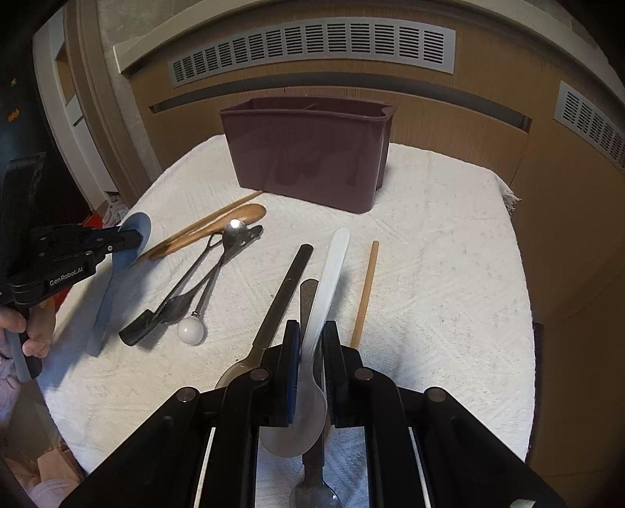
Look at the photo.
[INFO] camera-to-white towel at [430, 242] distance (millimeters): 215
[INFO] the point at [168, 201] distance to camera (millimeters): 303
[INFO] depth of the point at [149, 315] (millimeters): 176
